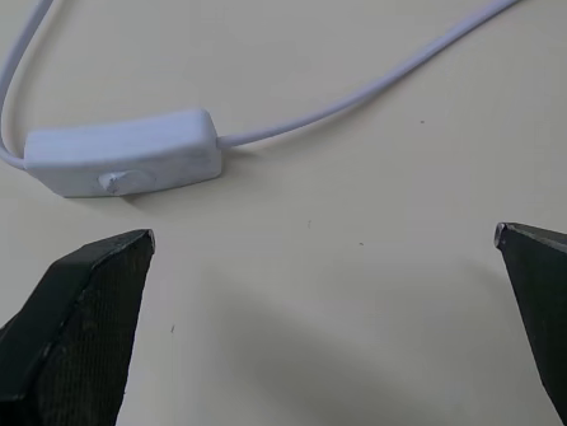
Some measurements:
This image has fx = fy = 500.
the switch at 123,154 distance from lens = 14.4 cm
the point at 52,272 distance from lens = 7.4 cm
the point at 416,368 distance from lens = 12.7 cm
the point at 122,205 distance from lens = 16.4 cm
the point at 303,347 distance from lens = 13.2 cm
